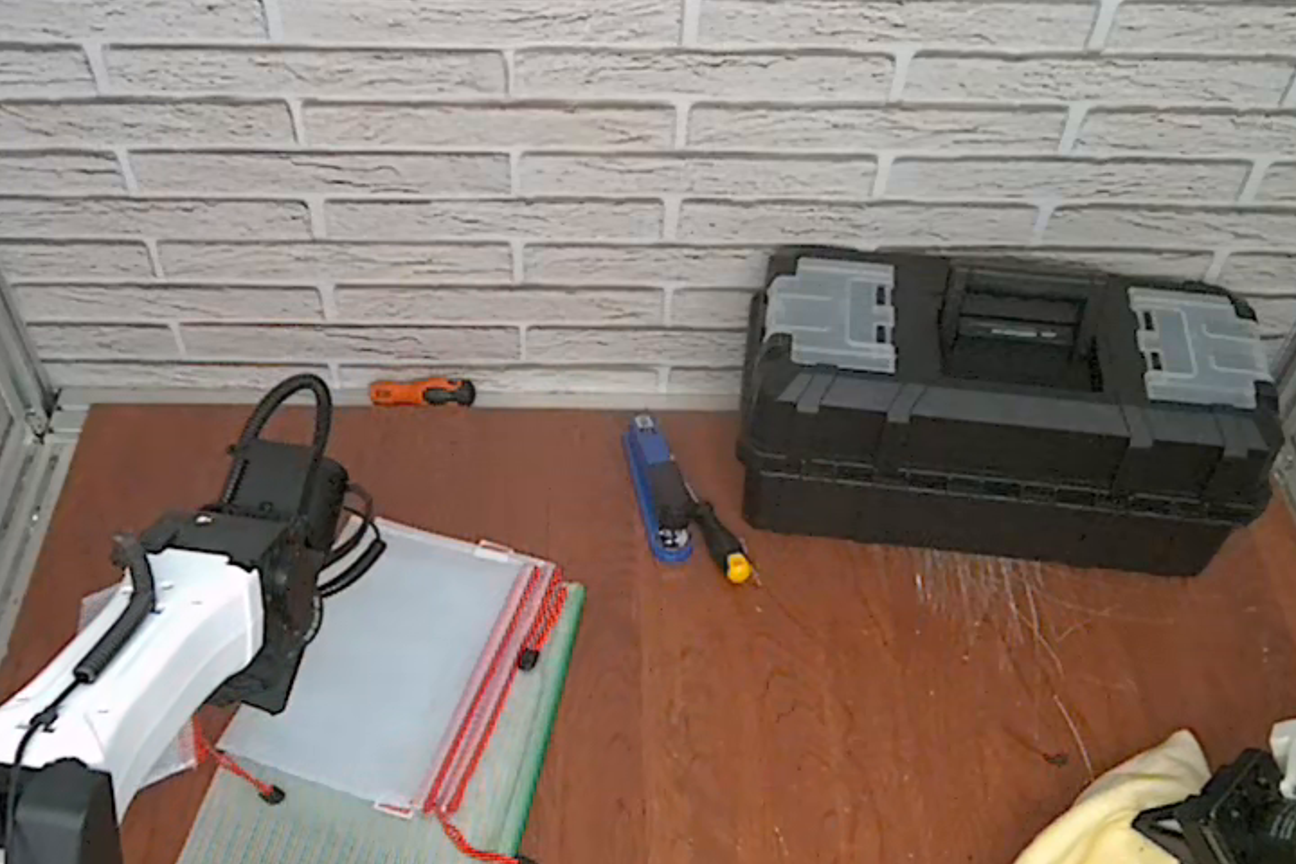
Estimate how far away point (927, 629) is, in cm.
107.6
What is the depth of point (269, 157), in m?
1.069
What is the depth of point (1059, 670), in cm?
105.2
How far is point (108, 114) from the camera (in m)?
1.037
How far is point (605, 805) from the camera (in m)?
0.968
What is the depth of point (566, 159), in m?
1.077
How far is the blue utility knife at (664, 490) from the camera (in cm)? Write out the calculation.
Opposite edges: (641, 413), (686, 567)
Real span: about 14.4 cm
Span in pixels = sqrt((686 - 641)^2 + (567 - 413)^2) = 160 px
Focal length: about 1300 px
Distance = focal length * real span / span in pixels = 1300 * 14.4 / 160 = 117.0 cm
